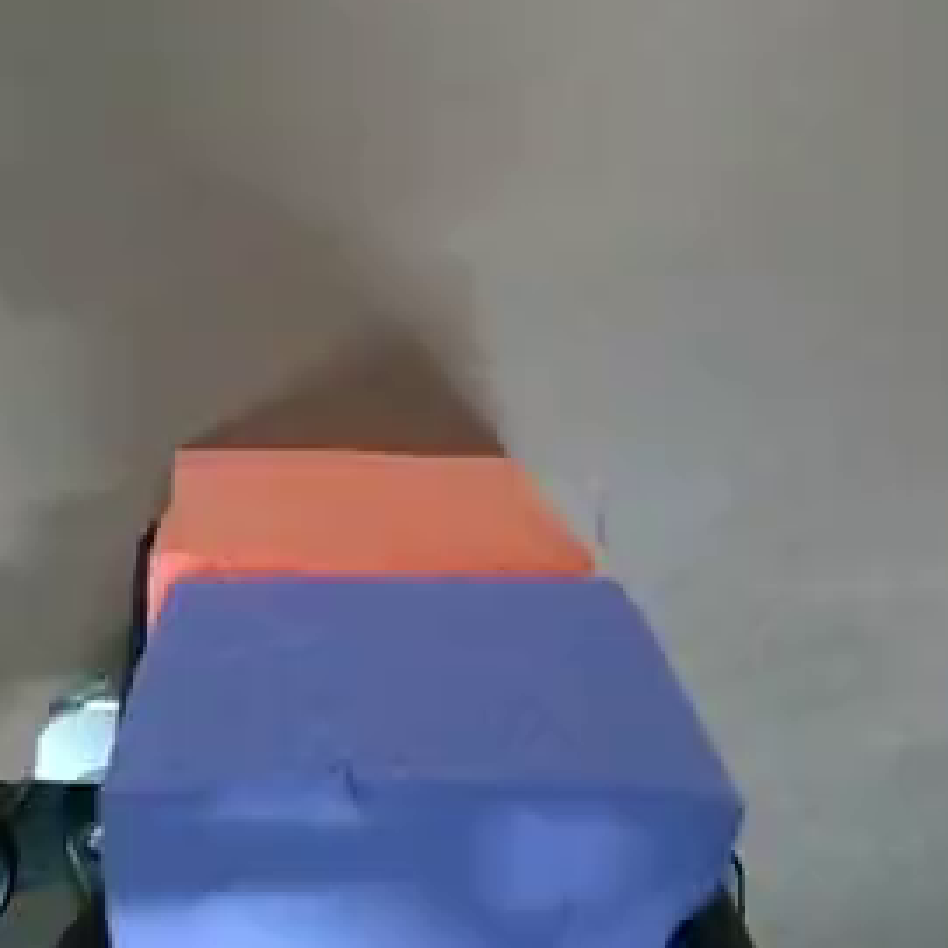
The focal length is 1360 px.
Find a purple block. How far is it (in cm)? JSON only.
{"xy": [414, 816], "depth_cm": 12.2}
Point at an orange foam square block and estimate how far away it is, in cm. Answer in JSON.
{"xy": [253, 512], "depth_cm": 20.0}
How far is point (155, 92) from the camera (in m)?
0.223
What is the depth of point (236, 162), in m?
0.227
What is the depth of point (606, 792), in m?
0.125
